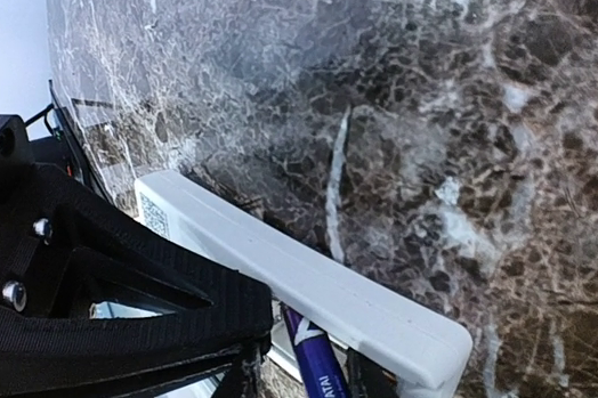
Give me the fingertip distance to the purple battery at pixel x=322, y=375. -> About 1.1 centimeters from the purple battery at pixel x=322, y=375.
